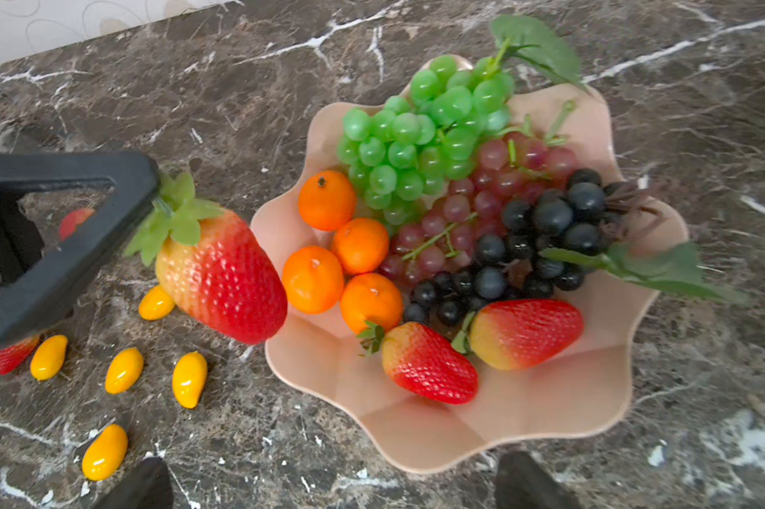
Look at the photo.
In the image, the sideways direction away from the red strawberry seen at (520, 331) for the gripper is left.
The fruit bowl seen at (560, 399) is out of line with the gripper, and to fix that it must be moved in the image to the left.
